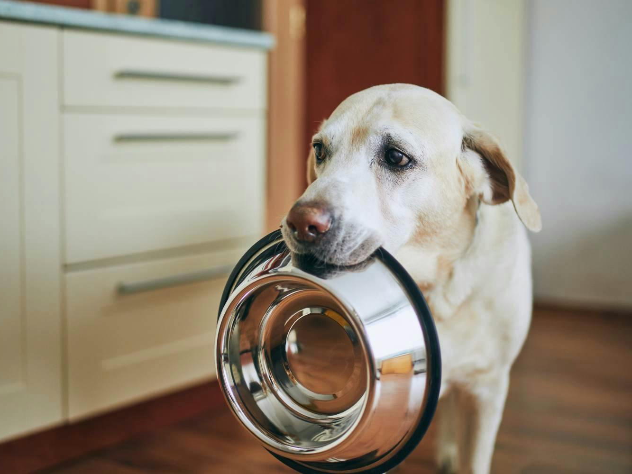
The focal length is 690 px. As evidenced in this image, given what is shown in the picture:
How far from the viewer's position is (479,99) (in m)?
2.87

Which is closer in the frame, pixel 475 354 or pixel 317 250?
pixel 317 250

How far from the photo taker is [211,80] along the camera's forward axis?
1.74m

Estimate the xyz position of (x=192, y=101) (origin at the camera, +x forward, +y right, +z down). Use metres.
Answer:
(1.71, -0.31, -0.34)

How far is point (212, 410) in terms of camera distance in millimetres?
1934

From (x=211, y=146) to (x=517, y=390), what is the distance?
117 cm

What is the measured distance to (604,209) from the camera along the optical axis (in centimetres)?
303

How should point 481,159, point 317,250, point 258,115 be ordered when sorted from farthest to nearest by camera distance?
point 258,115, point 481,159, point 317,250

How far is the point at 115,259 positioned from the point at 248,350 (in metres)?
0.68

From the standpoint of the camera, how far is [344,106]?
1.09 metres

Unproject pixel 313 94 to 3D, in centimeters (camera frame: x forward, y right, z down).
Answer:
(328, -1, -68)

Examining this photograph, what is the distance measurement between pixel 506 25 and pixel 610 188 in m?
0.85

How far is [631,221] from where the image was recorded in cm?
299

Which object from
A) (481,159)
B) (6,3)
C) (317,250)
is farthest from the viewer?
(6,3)

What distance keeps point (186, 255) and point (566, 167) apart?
204 cm

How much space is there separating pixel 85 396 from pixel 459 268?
36.2 inches

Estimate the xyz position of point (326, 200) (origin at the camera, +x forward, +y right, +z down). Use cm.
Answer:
(92, 1, -5)

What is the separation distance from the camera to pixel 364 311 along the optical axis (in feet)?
2.83

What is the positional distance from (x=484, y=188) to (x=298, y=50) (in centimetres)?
228

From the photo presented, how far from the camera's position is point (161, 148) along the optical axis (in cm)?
166

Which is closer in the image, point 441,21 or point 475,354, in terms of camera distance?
point 475,354

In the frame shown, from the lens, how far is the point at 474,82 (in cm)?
285

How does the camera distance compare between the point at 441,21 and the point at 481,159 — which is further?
the point at 441,21
